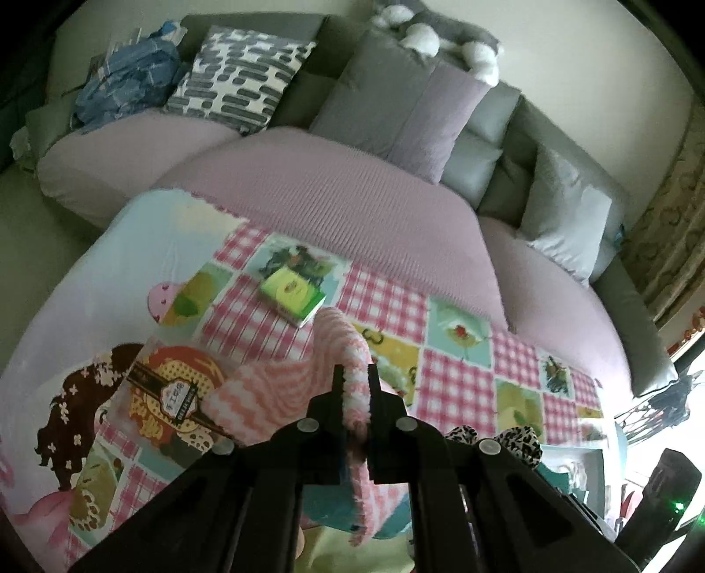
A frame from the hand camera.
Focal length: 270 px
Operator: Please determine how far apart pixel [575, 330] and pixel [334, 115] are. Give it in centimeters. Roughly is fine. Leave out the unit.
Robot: 89
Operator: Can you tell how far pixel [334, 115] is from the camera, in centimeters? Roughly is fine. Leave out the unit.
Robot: 63
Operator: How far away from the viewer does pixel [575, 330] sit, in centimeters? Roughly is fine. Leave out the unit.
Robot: 53
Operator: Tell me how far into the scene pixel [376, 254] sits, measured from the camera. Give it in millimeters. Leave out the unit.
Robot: 437
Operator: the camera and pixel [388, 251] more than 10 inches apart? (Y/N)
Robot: Y
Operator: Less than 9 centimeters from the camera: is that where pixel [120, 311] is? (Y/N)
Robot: N
